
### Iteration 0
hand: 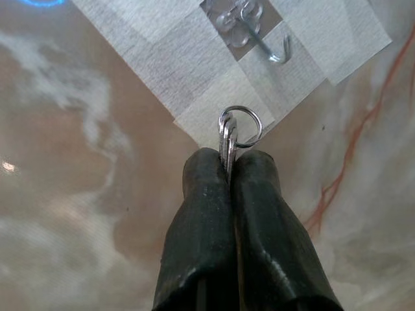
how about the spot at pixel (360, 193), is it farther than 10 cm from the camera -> Yep.
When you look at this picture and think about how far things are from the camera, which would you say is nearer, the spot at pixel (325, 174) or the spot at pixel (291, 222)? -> spot at pixel (291, 222)
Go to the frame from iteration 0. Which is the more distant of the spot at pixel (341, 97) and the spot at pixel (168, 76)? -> spot at pixel (341, 97)

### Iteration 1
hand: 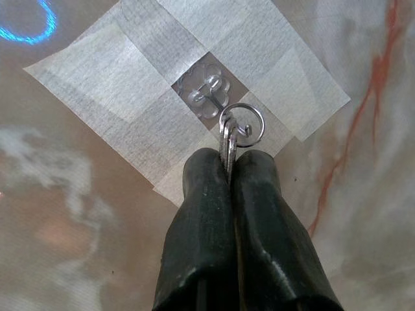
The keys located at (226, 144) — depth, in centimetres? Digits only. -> 11.8

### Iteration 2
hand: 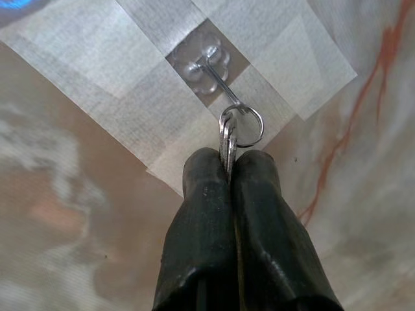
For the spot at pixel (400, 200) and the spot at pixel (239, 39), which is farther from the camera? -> spot at pixel (400, 200)
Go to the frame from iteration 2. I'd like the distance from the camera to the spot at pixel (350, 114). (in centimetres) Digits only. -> 13.3
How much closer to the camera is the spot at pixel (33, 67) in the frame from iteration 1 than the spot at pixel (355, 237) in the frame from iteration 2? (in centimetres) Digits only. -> 7.7
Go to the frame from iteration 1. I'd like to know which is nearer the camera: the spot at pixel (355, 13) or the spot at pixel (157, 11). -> spot at pixel (157, 11)
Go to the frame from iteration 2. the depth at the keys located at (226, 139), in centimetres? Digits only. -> 10.5
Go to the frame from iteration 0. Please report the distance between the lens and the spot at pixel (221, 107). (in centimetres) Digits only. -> 11.4
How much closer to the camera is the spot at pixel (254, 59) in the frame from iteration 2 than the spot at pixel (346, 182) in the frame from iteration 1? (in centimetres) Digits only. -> 4.6
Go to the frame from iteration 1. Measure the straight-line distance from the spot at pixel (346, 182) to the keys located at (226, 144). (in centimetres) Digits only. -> 8.3
